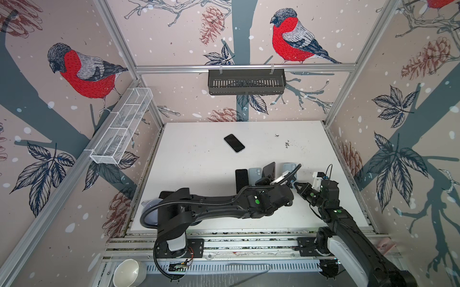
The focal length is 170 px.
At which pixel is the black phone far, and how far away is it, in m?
(236, 145), 1.147 m
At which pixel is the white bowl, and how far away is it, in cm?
(129, 273), 68.5 cm
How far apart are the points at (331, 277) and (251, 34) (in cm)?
112.0
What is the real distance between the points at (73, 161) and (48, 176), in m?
0.09
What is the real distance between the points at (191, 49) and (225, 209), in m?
0.82
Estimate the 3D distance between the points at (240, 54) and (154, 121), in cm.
74.0
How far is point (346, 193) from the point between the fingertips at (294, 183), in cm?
30.3
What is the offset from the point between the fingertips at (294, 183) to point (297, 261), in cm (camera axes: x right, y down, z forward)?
-4.2, 27.7, -16.1
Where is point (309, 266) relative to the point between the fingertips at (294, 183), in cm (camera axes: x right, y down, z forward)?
0.3, 28.9, -17.1
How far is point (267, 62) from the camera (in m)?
0.98
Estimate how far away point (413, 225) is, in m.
0.66
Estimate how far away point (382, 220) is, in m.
0.82
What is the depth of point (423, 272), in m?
0.64
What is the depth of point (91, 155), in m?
0.64
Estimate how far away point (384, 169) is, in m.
0.79
